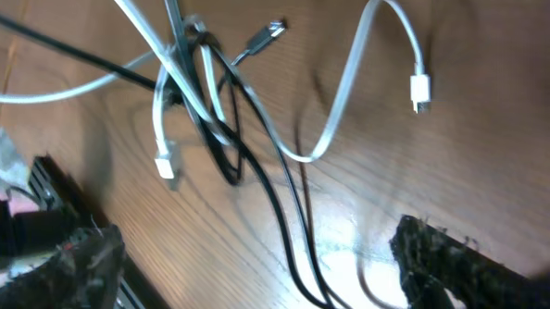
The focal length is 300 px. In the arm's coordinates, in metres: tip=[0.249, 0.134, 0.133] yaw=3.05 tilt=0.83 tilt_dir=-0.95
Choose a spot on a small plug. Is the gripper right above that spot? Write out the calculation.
Small plug: pixel (418, 79)
Going straight down, the gripper lands at: (371, 218)
Offset right in the picture: about 0.038 m
Offset up in the picture: about 0.092 m
Picture right, in the arm's axes = (cos(yaw), sin(yaw)) = (cos(3.05), sin(3.05)) = (-0.996, 0.091)
Picture up, in the arm's axes = (-sin(yaw), cos(yaw)) = (-0.091, -0.996)
Move = offset right * picture right + offset up * picture up = 0.038 * (-0.996, 0.091) + 0.092 * (-0.091, -0.996) = (-0.046, -0.088) m
New position = tip + move = (0.249, 0.134) + (-0.046, -0.088) = (0.203, 0.046) m
Length of the move = sqrt((-0.046)^2 + (-0.088)^2) = 0.099 m
Lined up (within 0.02 m)? 0.099 >= 0.02, so no
